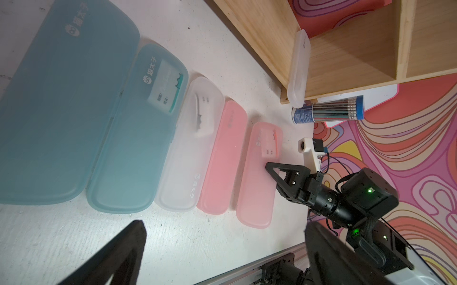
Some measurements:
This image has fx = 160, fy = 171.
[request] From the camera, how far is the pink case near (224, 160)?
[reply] approx. 32.2cm
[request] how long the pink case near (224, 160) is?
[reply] approx. 21.6cm
